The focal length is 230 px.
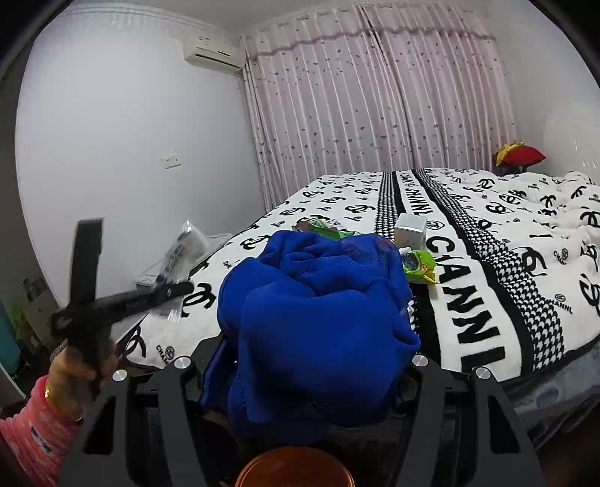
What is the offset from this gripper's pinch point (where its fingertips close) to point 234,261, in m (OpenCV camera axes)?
(-0.175, -0.031, 0.442)

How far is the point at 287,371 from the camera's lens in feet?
0.220

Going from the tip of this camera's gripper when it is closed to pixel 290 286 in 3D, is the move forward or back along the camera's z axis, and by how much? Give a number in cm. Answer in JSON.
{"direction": "back", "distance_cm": 4.2}

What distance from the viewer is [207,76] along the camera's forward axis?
1.585 m

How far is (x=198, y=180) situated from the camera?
1.731 metres

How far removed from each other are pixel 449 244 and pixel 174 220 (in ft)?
5.623

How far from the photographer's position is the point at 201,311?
40.4 centimetres

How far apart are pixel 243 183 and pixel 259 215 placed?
1.442 feet

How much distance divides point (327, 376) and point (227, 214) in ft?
7.315

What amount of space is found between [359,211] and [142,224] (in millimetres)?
1371

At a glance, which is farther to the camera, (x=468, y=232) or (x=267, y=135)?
(x=267, y=135)

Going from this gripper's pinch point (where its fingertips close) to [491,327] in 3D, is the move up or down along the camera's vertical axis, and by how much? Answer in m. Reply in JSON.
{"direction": "down", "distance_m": 0.055}

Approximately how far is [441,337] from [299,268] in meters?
0.249

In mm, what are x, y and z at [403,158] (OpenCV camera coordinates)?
(1008, -1012, 1993)

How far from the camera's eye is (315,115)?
210.7 cm

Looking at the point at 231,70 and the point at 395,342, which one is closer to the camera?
the point at 395,342

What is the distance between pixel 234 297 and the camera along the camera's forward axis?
92mm

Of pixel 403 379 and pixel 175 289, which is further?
pixel 175 289

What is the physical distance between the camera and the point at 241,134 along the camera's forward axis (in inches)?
86.93

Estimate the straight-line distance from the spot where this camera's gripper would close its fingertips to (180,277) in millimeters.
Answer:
175

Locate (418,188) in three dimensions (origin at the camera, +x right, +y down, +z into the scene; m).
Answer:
(0.537, -0.327, 0.935)

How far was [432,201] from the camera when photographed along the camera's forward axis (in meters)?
0.727

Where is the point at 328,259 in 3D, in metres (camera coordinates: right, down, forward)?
(0.011, 0.000, 0.099)

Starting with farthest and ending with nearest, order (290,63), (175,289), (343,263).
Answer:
(290,63)
(175,289)
(343,263)

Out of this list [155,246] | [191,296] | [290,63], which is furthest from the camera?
[290,63]

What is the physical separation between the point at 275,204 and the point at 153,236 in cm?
164.3

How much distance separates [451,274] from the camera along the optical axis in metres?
0.344
